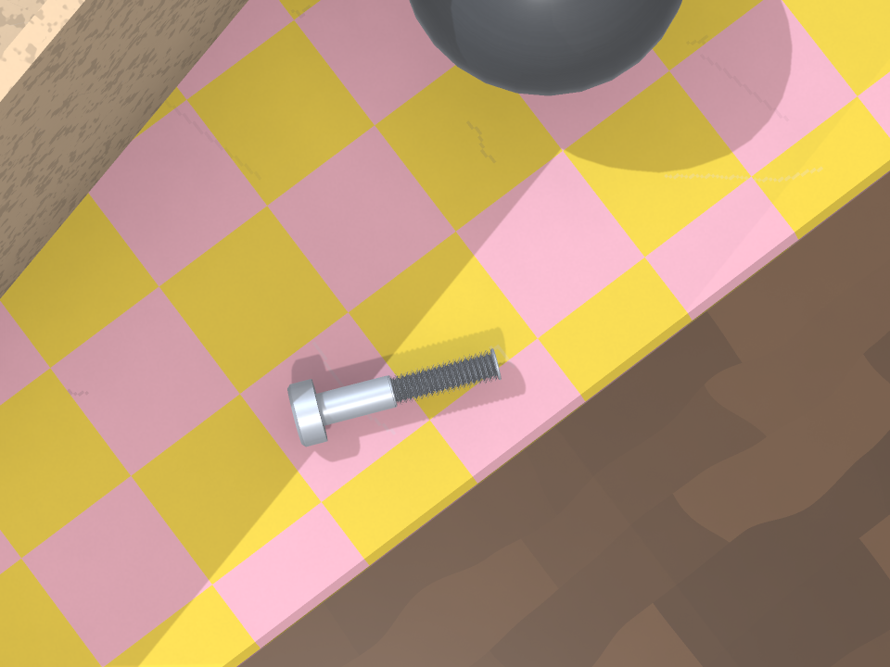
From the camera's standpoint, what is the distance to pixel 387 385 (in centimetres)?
57.8

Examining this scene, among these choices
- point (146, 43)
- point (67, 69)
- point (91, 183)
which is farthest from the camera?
point (91, 183)

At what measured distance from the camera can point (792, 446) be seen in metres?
1.225

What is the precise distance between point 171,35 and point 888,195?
2.419ft

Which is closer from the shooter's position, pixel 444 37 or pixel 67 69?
pixel 67 69

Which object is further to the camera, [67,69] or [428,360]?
[428,360]

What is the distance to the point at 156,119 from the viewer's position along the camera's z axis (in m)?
0.595

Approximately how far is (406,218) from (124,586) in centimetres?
11.0

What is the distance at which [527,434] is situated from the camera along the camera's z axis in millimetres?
588

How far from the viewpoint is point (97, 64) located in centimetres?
51.7

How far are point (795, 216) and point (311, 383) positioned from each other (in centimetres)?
12.3

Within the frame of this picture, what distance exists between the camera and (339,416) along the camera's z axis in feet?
1.897

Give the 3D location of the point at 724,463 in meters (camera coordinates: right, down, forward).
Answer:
(0.138, 0.064, 1.224)

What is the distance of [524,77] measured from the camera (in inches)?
21.75

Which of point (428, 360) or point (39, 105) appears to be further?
point (428, 360)

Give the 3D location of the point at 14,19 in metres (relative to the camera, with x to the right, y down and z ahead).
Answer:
(-0.103, -0.075, 0.594)

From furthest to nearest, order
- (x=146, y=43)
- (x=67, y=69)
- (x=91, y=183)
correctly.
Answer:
(x=91, y=183)
(x=146, y=43)
(x=67, y=69)

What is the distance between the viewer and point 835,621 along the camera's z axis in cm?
121.7

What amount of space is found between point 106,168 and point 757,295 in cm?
68.3

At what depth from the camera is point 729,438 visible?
48.24 inches

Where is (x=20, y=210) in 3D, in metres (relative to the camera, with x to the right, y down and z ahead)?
(-0.094, -0.027, 0.548)

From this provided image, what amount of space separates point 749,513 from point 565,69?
2.296ft

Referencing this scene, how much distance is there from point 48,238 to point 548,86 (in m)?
0.127
